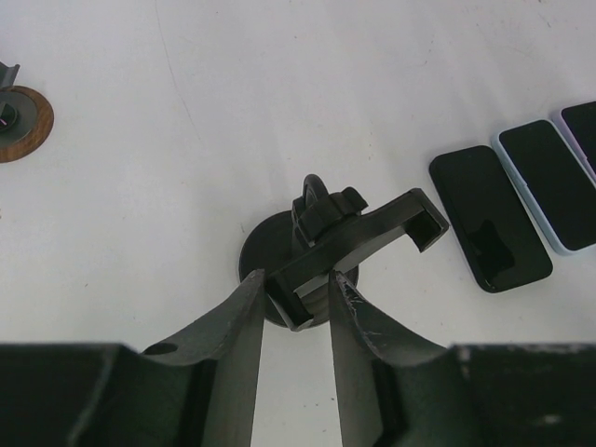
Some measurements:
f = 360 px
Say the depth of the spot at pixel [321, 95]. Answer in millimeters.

421 mm

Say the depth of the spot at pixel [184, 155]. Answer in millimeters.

386 mm

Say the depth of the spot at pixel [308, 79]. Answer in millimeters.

427 mm

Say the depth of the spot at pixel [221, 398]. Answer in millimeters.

65 mm

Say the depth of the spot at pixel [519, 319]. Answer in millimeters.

347 mm

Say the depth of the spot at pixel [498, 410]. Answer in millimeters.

30 mm

